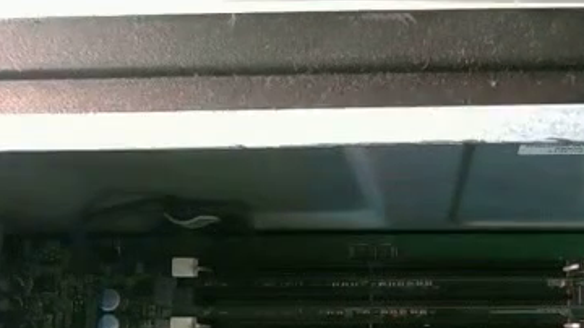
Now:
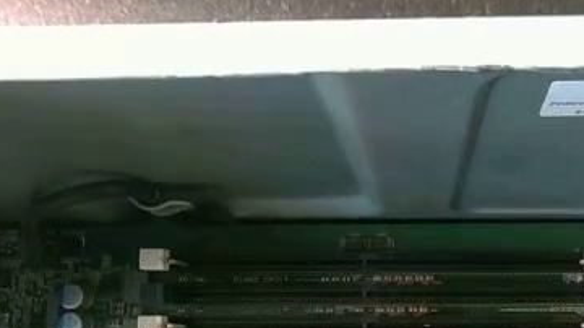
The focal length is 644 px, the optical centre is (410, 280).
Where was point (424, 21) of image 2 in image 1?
[423, 109]
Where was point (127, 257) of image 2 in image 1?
[158, 264]
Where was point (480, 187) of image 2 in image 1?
[474, 204]
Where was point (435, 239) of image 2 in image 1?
[434, 248]
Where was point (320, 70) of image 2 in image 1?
[348, 143]
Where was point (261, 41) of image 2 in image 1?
[307, 123]
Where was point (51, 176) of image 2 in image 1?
[100, 196]
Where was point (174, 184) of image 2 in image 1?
[204, 201]
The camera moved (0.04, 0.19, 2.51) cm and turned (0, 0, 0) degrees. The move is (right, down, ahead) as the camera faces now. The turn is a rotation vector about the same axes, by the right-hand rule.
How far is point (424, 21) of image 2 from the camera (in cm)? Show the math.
Same point in image 1: (423, 109)
Lens distortion: small
Corrected for the turn = (423, 109) rotated by (0, 0, 0) degrees = (423, 109)
Disparity in y = 109 - 21 = 88 px
Pixels from centre = 109 - 280 = -171 px
Depth = (focal length * move down - pixels from centre * move ahead) / disparity = (644 * 0.19 - (-171) * 2.51) / 88 = (122.36 - (-429.21)) / 88 = 551.57 / 88 = 6.3 cm
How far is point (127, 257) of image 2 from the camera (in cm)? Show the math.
Same point in image 1: (158, 264)
Lens distortion: small
Corrected for the turn = (158, 264) rotated by (0, 0, 0) degrees = (158, 264)
Disparity in x = 158 - 127 = 31 px
Pixels from centre = 158 - 410 = -252 px
Depth = (focal length * move right - pixels from centre * move ahead) / disparity = (644 * 0.04 - (-252) * 2.51) / 31 = (25.76 - (-632.52)) / 31 = 658.28 / 31 = 21.2 cm
